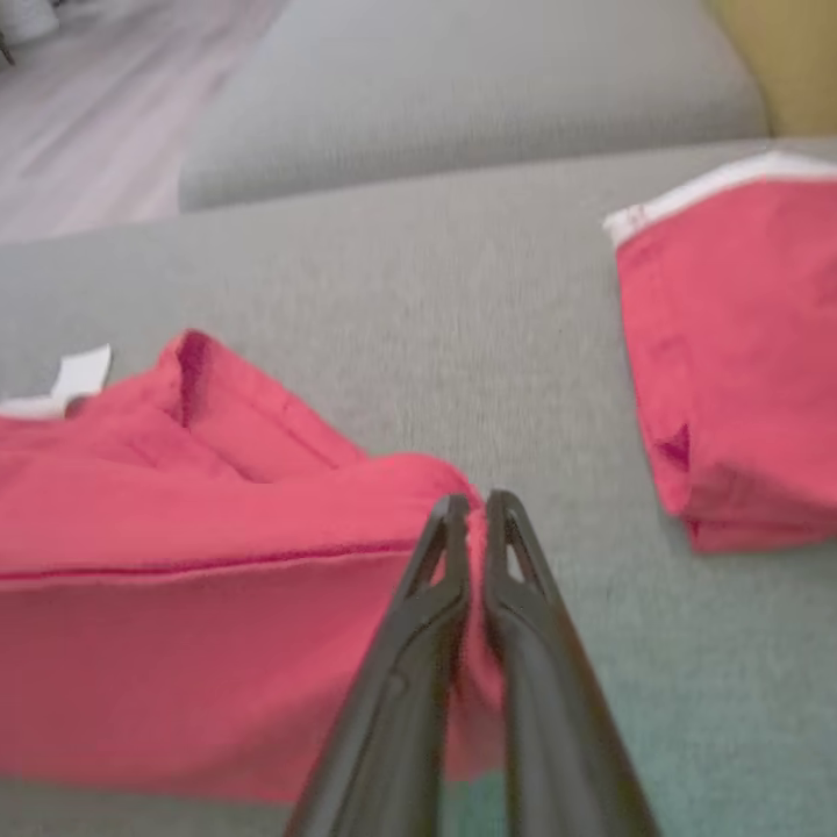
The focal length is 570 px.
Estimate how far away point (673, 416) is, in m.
0.187
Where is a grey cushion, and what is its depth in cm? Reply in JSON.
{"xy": [388, 88], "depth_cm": 50.2}
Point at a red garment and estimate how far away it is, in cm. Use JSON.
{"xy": [68, 600], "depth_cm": 13.1}
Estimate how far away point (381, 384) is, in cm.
23.3
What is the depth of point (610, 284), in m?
0.256
